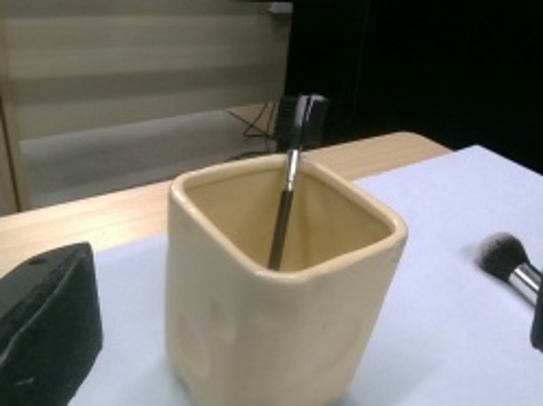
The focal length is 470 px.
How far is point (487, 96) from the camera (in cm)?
109.3
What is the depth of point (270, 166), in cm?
23.0
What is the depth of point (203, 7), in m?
1.504
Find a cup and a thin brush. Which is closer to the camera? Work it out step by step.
Cup: pixel (268, 328), depth ~ 16.9 cm
Thin brush: pixel (502, 257), depth ~ 35.8 cm
Comparison: 16.9 < 35.8
Answer: cup
